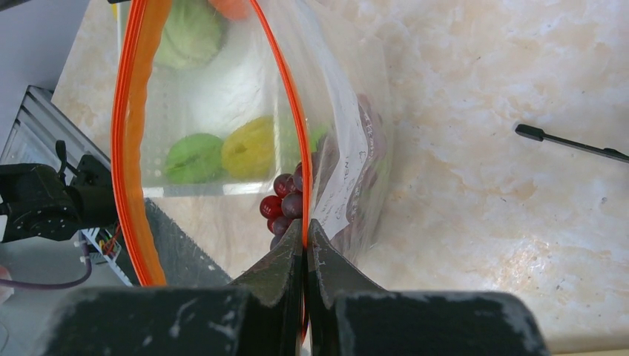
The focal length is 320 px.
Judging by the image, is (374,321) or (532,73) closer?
(374,321)

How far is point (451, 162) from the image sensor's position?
31.3 centimetres

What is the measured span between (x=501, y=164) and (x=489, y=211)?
1.78 inches

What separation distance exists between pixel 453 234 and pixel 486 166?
2.84 inches

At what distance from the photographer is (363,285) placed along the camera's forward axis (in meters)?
0.08

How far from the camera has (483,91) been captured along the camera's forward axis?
30.2 cm

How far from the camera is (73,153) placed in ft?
1.74

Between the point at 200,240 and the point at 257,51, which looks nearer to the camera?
the point at 257,51

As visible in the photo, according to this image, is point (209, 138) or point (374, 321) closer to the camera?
point (374, 321)

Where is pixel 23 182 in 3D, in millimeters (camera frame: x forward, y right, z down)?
(363, -334, 3)

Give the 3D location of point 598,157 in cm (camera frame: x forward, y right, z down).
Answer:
(26.9, 24.1, -1.9)

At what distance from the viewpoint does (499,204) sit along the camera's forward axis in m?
0.30

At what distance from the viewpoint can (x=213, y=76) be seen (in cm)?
42.0

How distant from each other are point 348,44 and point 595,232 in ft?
0.96

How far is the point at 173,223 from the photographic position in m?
0.45

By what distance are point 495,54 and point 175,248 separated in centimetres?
44.8

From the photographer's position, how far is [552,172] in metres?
0.28

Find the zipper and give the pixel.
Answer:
(119, 148)
